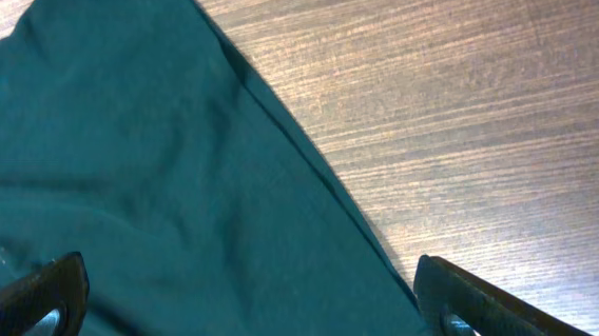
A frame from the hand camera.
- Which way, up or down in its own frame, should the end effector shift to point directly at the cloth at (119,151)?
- down
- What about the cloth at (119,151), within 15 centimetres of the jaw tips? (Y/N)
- N
